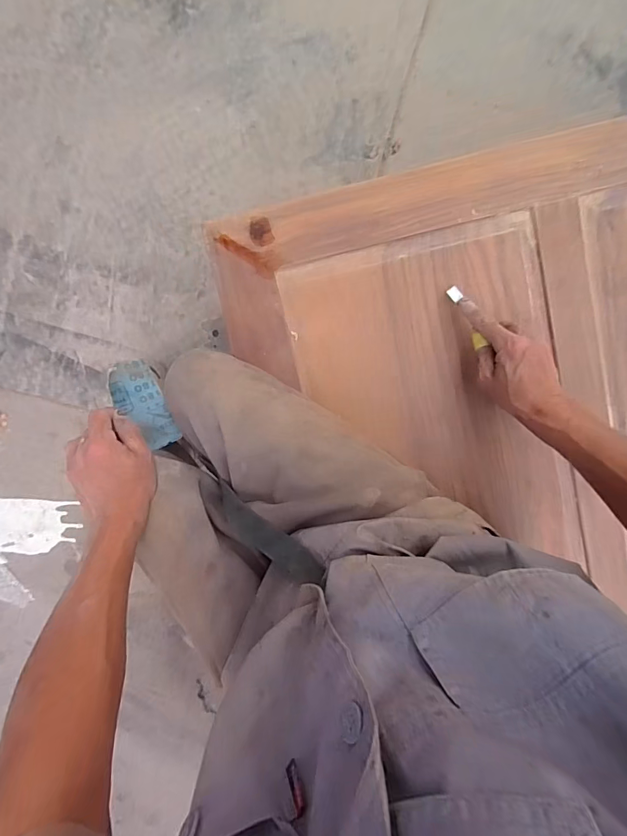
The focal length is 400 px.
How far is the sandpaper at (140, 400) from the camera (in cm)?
50.2
